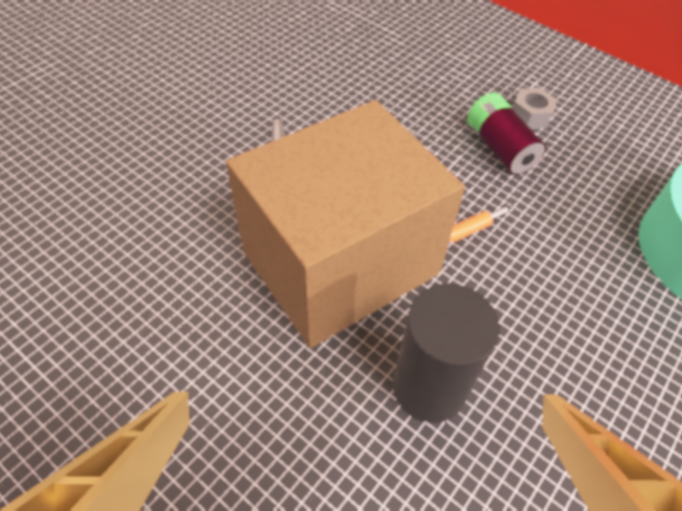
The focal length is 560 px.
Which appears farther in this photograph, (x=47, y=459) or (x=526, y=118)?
(x=526, y=118)

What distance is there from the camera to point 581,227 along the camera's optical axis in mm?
406

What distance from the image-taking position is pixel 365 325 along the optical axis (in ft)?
1.164

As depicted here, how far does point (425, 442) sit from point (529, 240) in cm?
16.8

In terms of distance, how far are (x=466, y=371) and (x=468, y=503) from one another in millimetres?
83

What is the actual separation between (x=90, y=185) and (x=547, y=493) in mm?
364

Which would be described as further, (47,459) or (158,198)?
(158,198)

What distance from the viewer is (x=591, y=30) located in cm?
220.1

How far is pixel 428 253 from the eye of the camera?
1.127 feet

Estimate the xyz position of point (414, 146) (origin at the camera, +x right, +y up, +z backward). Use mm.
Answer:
(43, 63, -324)

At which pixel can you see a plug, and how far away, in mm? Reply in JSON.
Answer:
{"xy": [475, 224], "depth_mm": 392}

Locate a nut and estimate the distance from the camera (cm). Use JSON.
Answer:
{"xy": [537, 102], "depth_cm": 47.6}

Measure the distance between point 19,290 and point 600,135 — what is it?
45.1 centimetres

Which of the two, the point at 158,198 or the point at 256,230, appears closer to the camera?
the point at 256,230

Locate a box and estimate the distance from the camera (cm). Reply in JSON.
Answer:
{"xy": [343, 217], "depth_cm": 29.2}

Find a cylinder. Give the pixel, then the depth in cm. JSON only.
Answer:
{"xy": [444, 351], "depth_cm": 25.8}

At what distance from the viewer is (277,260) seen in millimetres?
314

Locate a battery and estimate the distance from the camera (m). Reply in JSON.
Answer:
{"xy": [506, 134], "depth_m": 0.420}

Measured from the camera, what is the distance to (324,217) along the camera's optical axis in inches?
11.48

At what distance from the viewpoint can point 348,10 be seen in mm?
565

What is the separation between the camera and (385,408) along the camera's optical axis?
0.323 meters

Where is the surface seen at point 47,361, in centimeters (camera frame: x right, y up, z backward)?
(-17.1, -6.2, -33.7)
